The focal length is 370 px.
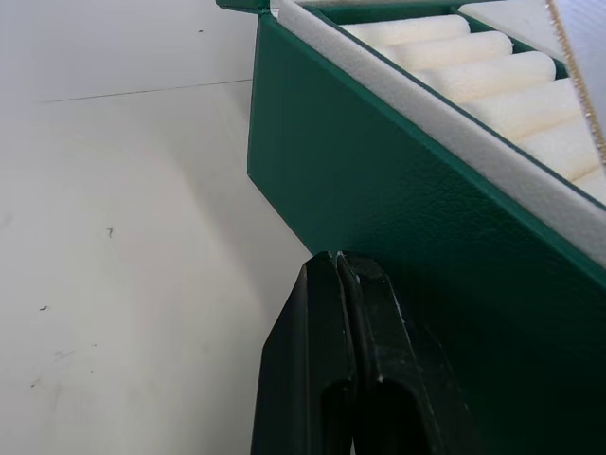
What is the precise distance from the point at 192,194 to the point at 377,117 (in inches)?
2.99

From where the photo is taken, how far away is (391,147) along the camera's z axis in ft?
0.237

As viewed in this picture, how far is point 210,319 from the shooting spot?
9.9cm

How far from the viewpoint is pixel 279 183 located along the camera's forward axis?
0.363 ft

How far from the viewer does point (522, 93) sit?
10.1cm

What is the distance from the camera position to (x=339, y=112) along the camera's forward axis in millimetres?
81

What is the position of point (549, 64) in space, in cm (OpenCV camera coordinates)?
(7.8, -5.2, 11.3)

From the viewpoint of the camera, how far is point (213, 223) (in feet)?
0.396

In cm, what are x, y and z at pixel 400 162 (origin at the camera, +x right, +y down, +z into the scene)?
(1.9, -1.3, 7.2)

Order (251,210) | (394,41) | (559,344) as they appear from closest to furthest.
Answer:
(559,344) < (394,41) < (251,210)

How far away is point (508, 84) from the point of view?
0.339 ft

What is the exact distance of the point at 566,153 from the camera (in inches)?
3.58

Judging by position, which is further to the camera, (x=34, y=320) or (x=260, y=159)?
(x=260, y=159)

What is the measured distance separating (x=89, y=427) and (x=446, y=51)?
0.435 ft

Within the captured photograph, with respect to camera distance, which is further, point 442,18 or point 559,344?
point 442,18

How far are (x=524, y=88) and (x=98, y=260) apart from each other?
132 mm

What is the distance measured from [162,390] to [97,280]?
1.46 inches

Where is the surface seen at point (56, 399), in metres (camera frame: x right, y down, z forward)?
(-0.054, 0.037, 0.082)

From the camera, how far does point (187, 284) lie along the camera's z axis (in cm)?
10.5

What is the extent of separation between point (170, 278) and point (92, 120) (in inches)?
3.29

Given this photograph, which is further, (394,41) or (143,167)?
(143,167)

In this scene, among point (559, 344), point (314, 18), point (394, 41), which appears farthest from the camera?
point (394, 41)
